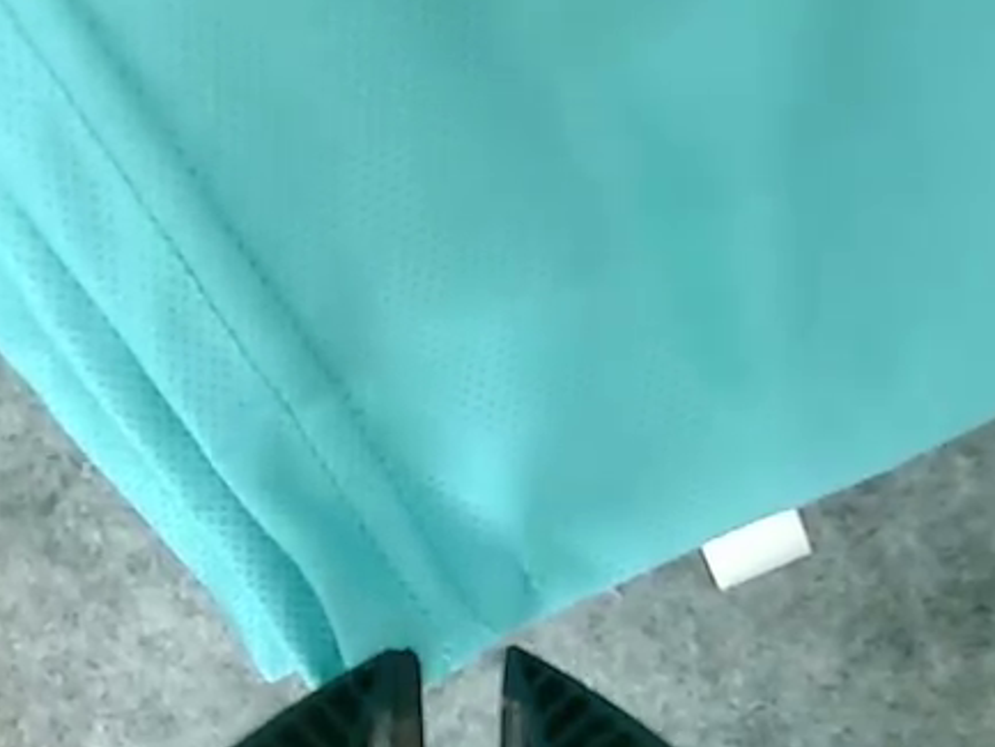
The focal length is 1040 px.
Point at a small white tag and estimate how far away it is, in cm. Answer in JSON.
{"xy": [757, 550], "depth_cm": 14.7}
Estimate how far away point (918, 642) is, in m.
0.16
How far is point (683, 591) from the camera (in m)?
0.15
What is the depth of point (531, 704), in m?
0.12
